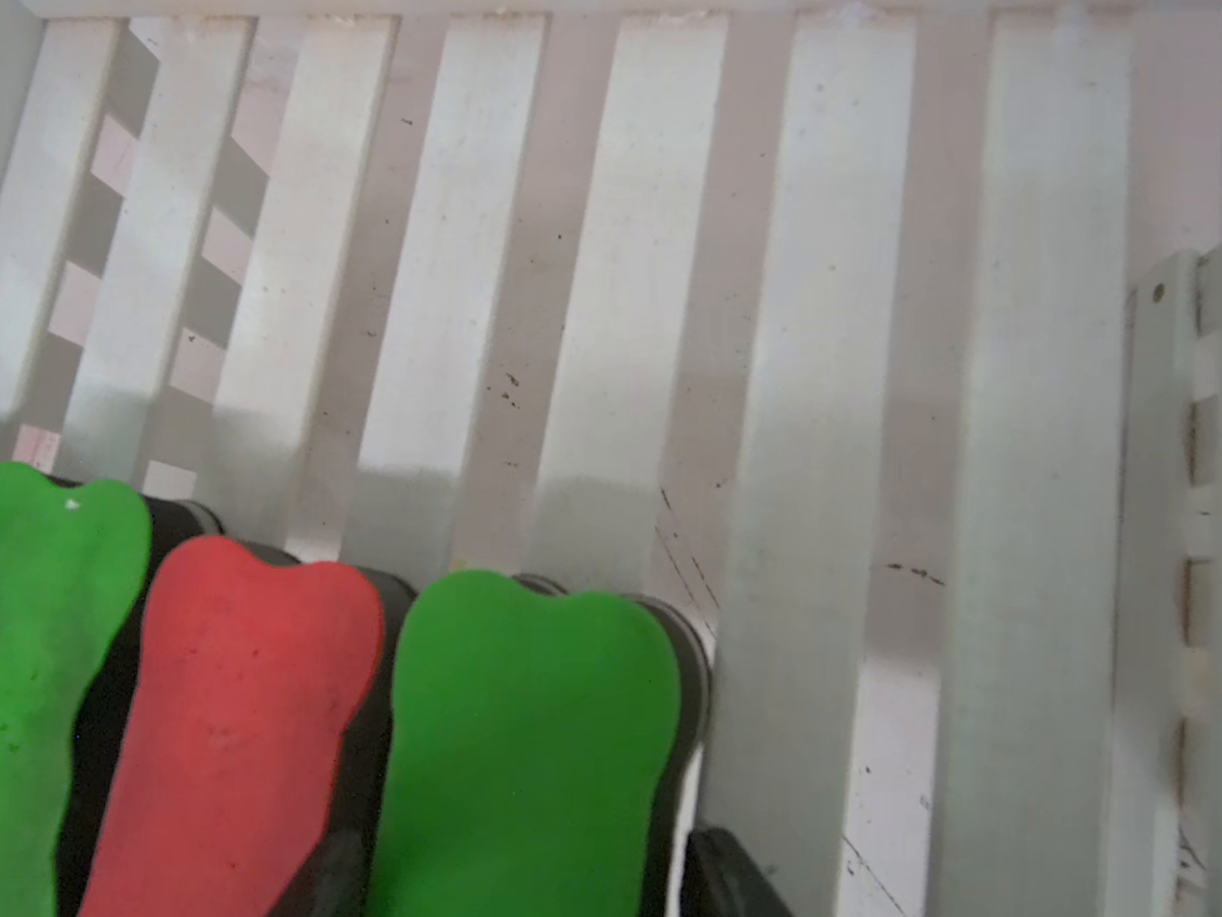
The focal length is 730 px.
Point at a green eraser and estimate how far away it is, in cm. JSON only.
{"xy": [522, 776], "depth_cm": 8.9}
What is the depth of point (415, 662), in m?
0.09
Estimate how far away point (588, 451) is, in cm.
11.5
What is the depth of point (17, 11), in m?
0.15
